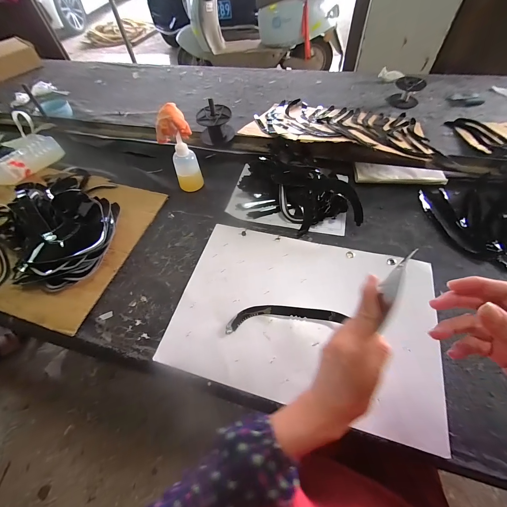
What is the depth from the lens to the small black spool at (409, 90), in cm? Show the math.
Edge pixels: (413, 76), (399, 109)
True size across the line of sight ≈ 12.5 cm
Size in the image = √((413 − 399)² + (109 − 76)²) = 36 px
Focal length ≈ 240 px
Depth = focal length × true size / size in the image = 240 × 12.5 / 36 = 83.3 cm
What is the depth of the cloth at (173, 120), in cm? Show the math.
Edge pixels: (168, 102), (168, 142)
True size across the line of sight ≈ 8.7 cm
Size in the image = 142 − 102 = 40 px
Depth = focal length × true size / size in the image = 240 × 8.7 / 40 = 52.2 cm
